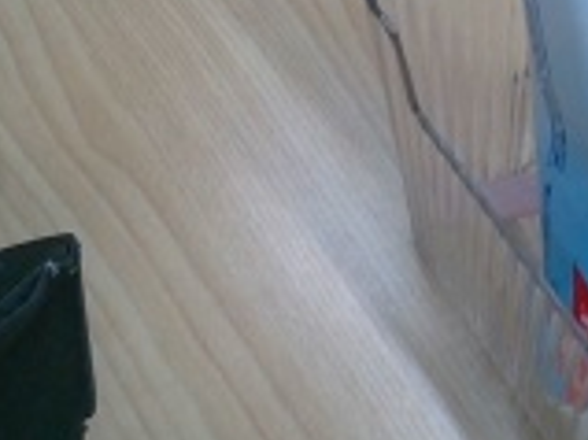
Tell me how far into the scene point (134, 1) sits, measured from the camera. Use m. 0.326 m
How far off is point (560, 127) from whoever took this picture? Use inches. 6.7 in
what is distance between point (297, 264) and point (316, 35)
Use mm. 95 mm
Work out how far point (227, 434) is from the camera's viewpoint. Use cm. 23.5 cm
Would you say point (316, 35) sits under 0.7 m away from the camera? yes
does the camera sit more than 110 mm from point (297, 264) yes
